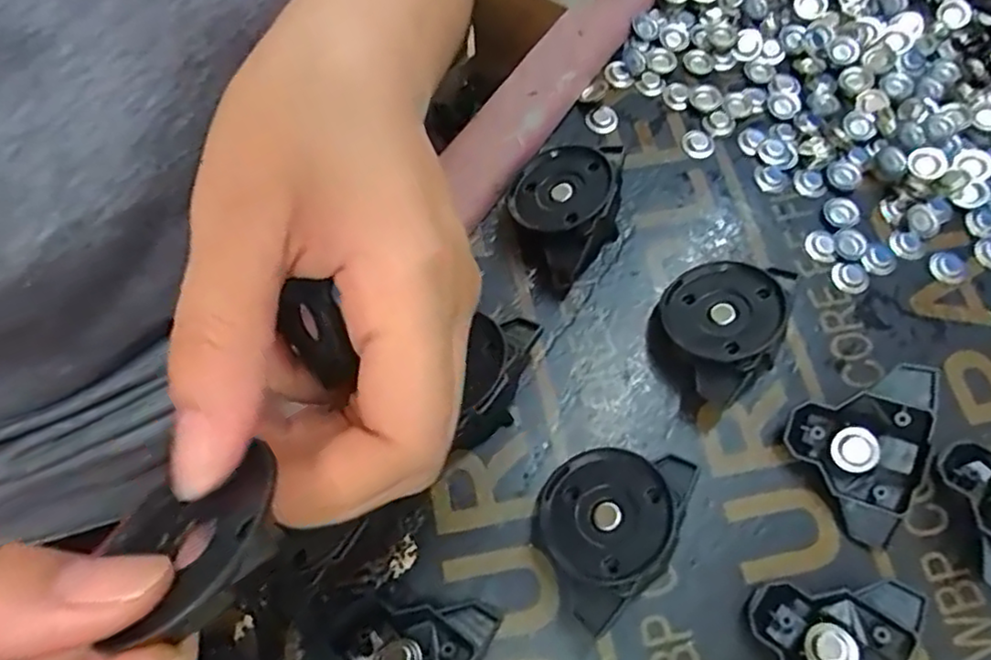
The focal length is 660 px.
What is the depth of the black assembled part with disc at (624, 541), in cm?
21.5
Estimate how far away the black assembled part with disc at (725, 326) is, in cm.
24.0
